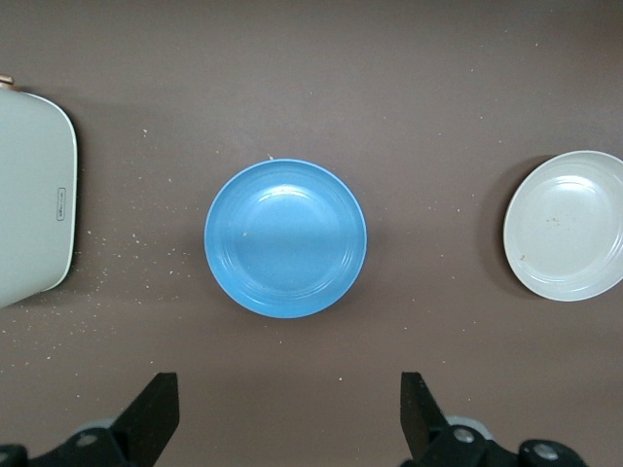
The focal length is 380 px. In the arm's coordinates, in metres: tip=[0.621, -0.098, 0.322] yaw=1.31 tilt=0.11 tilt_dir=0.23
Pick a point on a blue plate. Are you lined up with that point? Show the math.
Blue plate: pixel (285, 239)
Where the gripper would land: (293, 240)
Offset right in the image ~ -0.010 m
Offset up in the image ~ 0.000 m
Image right, in the arm's axes = (cos(yaw), sin(yaw)) = (cos(1.31), sin(1.31)) = (0.258, 0.966)
Image up, in the arm's axes = (-sin(yaw), cos(yaw)) = (-0.966, 0.258)
Move = offset right * image right + offset up * image up = -0.010 * (0.258, 0.966) + 0.000 * (-0.966, 0.258) = (-0.003, -0.010) m
New position = tip + move = (0.621, -0.098) + (-0.003, -0.010) = (0.618, -0.108) m
Distance to move = sqrt((-0.003)**2 + (-0.010)**2) = 0.010 m
Lined up (within 0.02 m)? 0.010 < 0.02, so yes
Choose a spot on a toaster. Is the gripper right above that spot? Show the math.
Toaster: pixel (34, 200)
Where the gripper would land: (293, 240)
Offset right in the image ~ -0.257 m
Offset up in the image ~ 0.063 m
Image right, in the arm's axes = (cos(yaw), sin(yaw)) = (cos(1.31), sin(1.31)) = (0.258, 0.966)
Image up, in the arm's axes = (-sin(yaw), cos(yaw)) = (-0.966, 0.258)
Move = offset right * image right + offset up * image up = -0.257 * (0.258, 0.966) + 0.063 * (-0.966, 0.258) = (-0.127, -0.232) m
New position = tip + move = (0.621, -0.098) + (-0.127, -0.232) = (0.494, -0.330) m
Distance to move = sqrt((-0.127)**2 + (-0.232)**2) = 0.264 m
Lined up (within 0.02 m)? 0.264 >= 0.02, so no
